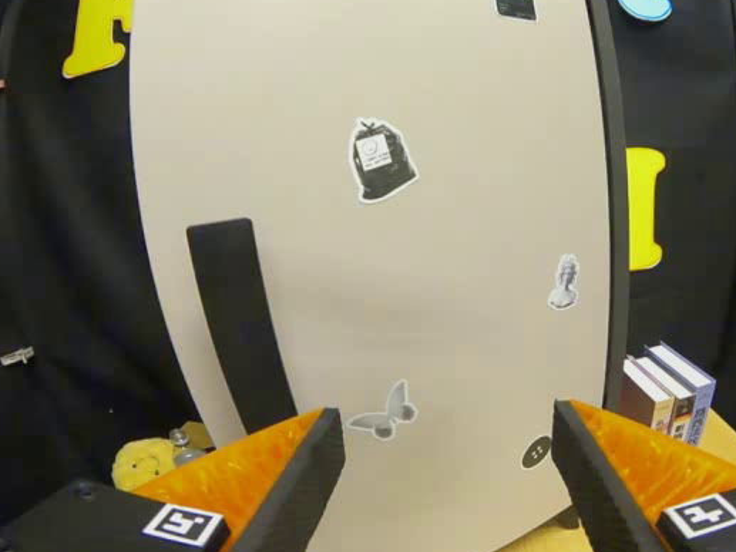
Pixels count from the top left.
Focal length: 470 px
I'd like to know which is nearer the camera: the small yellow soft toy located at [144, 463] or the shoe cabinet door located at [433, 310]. The shoe cabinet door
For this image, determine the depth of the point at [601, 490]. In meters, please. Around 0.096 m
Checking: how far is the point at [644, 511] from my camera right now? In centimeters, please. Around 7.8 cm
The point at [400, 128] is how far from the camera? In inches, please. Around 9.6 in
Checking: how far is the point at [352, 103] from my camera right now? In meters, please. Around 0.230 m
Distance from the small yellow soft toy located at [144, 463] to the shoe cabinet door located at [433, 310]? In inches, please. Around 25.2 in
